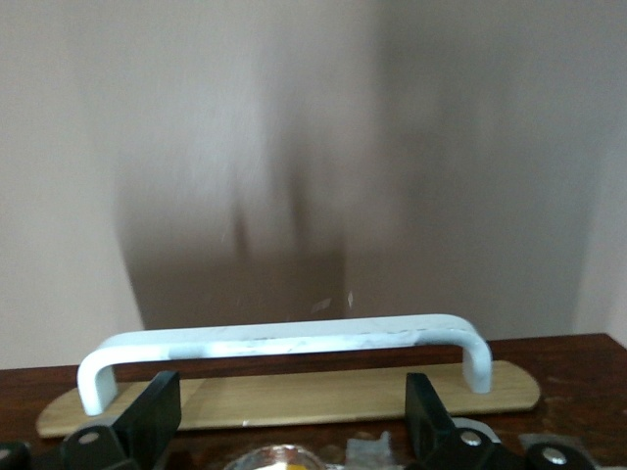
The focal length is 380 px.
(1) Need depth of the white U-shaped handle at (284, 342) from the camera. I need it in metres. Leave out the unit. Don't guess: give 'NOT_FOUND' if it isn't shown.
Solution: 0.142
